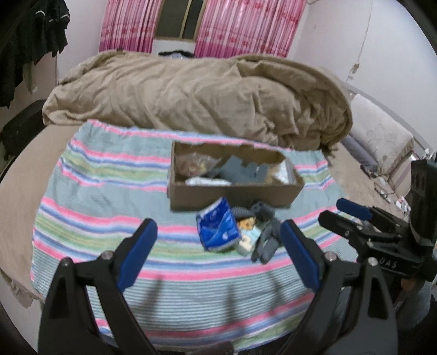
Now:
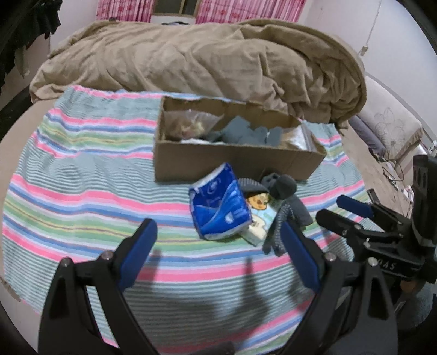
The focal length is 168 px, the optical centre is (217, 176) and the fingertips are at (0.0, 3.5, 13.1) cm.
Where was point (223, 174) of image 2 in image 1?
[220, 205]
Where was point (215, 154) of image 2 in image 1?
[214, 190]
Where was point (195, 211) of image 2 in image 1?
[201, 231]
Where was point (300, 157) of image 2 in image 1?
[281, 189]
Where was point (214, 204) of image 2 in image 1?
[215, 226]
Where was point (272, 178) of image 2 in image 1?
[258, 205]
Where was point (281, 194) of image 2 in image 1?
[264, 218]
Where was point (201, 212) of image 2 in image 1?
[206, 232]
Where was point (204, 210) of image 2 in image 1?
[207, 231]
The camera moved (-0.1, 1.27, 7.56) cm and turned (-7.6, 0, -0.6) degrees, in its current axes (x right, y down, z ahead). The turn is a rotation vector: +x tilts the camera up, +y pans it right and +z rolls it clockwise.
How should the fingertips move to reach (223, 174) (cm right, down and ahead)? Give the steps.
Same point in image 1: (220, 205)
Lens distortion: small
With the camera's turn undone = (220, 205) rotated by (7.6, 0, 0.6) degrees = (220, 182)
Disparity in y = 182 - 174 = 8 px, too small to triangulate
Depth ~ 18.2 cm
Right of the camera = (x - centre x) * depth / focal length = (223 - 217) * 18.2 / 168 = 0.6 cm
Down from the camera = (y - centre y) * depth / focal length = (174 - 176) * 18.2 / 168 = -0.2 cm
From the fingertips = (right, down, depth) - fingertips = (0.6, -0.2, 18.2) - (0.0, 3.5, 13.1) = (0.6, -3.7, 5.1) cm
Would the fingertips close on that exact spot? no
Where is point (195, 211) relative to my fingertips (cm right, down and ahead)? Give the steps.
Same point in image 1: (201, 231)
Lens distortion: small
With the camera's turn undone = (201, 231) rotated by (7.6, 0, 0.6) degrees = (201, 207)
Disparity in x = 201 - 195 = 6 px, too small to triangulate
Depth ~ 18.1 cm
Right of the camera = (x - centre x) * depth / focal length = (195 - 217) * 18.1 / 168 = -2.4 cm
Down from the camera = (y - centre y) * depth / focal length = (211 - 176) * 18.1 / 168 = 3.8 cm
From the fingertips = (right, down, depth) - fingertips = (-2.4, 3.8, 18.1) - (0.0, 3.5, 13.1) = (-2.4, 0.3, 5.0) cm
Would the fingertips close on that exact spot? no
